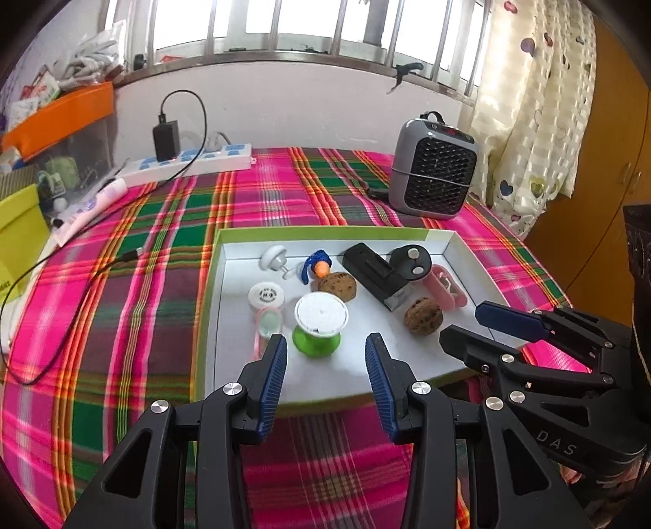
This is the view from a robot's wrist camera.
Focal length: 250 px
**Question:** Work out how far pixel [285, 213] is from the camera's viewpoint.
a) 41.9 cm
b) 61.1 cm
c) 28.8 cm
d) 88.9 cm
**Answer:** c) 28.8 cm

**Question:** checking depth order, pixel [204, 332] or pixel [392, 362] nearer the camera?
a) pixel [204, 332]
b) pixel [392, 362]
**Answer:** b) pixel [392, 362]

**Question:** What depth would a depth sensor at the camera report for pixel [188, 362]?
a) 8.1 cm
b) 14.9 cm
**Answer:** b) 14.9 cm

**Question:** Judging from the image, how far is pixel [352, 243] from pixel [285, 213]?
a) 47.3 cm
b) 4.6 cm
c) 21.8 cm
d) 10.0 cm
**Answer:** d) 10.0 cm

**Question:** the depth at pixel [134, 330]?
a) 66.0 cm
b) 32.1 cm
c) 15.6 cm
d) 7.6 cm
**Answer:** c) 15.6 cm

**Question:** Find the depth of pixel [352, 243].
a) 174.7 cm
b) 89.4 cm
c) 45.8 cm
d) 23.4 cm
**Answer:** d) 23.4 cm

